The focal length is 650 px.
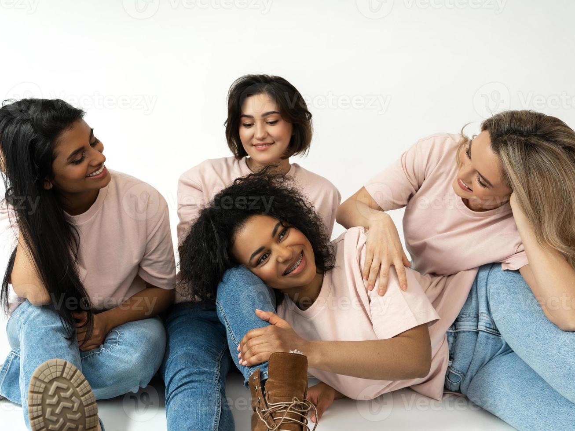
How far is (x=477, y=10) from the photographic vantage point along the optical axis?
415 cm

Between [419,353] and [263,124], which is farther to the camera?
[263,124]

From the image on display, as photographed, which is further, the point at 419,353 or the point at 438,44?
the point at 438,44

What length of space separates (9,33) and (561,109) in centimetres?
347

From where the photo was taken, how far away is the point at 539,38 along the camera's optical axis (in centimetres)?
416

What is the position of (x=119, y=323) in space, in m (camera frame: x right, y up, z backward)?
(-0.62, -0.40, -2.37)

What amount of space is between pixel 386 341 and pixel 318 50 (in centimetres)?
259

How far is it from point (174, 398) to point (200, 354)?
0.71 feet

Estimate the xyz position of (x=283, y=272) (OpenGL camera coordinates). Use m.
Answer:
(-0.01, -0.19, -2.13)

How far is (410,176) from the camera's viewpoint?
2468 millimetres

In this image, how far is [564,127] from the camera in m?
2.16

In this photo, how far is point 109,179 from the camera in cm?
230

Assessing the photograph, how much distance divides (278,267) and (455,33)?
268cm

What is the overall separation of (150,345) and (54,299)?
364 millimetres

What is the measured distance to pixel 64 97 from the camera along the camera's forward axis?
3.92m

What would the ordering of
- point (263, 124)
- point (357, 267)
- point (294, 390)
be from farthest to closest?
1. point (263, 124)
2. point (357, 267)
3. point (294, 390)

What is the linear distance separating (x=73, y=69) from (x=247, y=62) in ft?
3.54

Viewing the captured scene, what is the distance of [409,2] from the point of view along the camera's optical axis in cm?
413

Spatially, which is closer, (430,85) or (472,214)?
(472,214)

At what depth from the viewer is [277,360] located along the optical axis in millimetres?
1831

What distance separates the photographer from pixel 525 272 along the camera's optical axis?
88.1 inches

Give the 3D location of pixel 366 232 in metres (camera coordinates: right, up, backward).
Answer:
(0.28, -0.06, -2.31)

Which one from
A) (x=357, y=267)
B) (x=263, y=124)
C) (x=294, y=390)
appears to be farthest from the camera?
(x=263, y=124)
